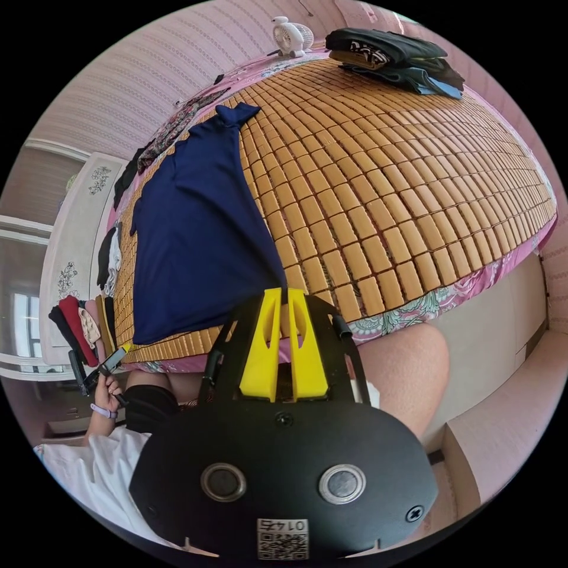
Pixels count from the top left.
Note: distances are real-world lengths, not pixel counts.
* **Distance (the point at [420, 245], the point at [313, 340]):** 145 mm.
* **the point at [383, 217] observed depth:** 142 mm.
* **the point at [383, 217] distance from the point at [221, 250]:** 194 mm.
